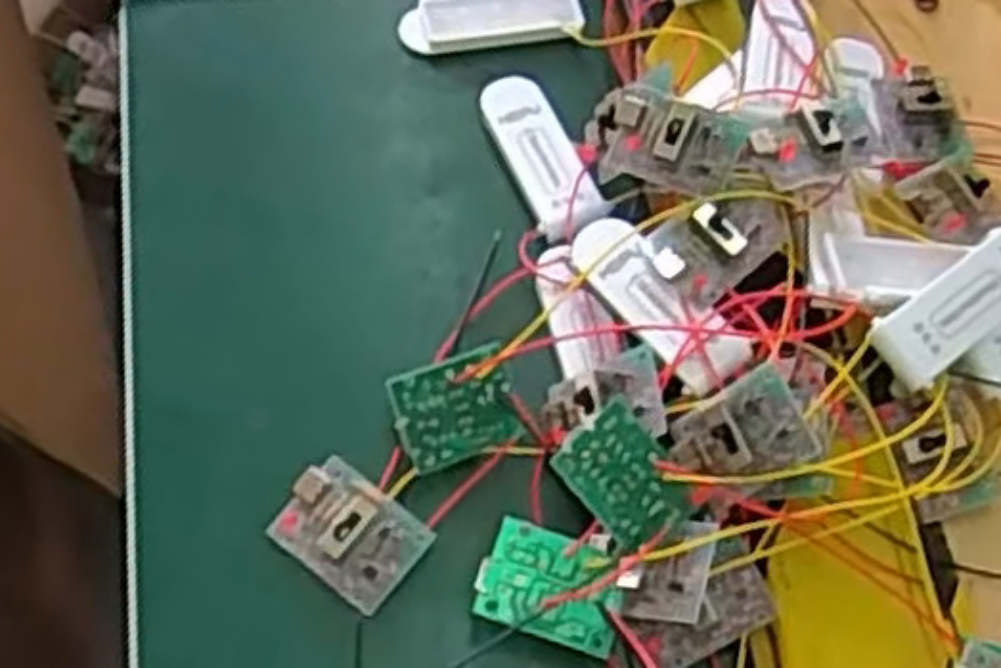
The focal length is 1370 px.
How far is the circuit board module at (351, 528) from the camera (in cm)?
35.0
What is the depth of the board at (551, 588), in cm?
34.4
